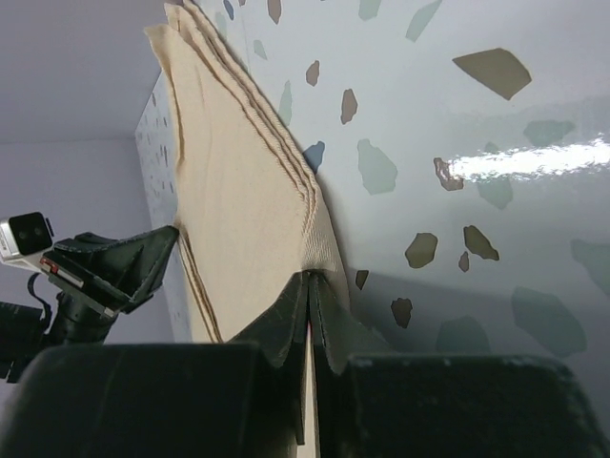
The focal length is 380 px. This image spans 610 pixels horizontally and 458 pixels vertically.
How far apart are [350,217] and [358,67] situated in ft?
0.156

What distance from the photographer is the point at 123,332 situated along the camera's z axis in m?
0.757

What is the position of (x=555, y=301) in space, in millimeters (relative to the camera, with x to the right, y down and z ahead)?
(48, 13, 74)

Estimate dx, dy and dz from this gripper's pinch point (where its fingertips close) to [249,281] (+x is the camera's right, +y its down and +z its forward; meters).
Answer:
(-0.038, 0.011, 0.084)

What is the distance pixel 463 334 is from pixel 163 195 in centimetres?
46.8

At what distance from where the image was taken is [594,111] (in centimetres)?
6.2

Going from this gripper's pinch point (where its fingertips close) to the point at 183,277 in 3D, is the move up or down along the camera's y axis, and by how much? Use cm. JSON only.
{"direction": "down", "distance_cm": 3.5}

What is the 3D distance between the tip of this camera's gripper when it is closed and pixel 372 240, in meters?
0.038

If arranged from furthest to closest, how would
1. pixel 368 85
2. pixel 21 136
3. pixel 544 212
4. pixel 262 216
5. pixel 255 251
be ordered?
pixel 21 136
pixel 255 251
pixel 262 216
pixel 368 85
pixel 544 212

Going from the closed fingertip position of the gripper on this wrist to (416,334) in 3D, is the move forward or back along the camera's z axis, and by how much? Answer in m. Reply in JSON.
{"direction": "back", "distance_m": 0.037}

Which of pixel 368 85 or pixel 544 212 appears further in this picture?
pixel 368 85

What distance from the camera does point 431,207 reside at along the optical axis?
98 mm

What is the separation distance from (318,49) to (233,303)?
196 millimetres

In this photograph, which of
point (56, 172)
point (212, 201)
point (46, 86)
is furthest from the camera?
point (56, 172)

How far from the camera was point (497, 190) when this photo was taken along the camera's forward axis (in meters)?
0.080

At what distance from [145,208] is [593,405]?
2.615 feet

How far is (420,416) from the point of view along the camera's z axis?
0.099 feet

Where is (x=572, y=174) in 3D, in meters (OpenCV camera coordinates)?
(0.047, -0.011, 0.067)

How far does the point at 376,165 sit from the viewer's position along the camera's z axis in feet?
0.372

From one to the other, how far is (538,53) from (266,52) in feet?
0.399

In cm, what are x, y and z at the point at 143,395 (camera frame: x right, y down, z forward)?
(-1.4, 1.3, 3.1)

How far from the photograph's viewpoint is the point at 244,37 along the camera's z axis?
0.585ft

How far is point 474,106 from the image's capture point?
8.1 centimetres

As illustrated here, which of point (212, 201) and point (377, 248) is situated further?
point (212, 201)

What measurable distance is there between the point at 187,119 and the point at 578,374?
0.901 feet

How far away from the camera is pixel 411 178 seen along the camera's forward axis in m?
0.102
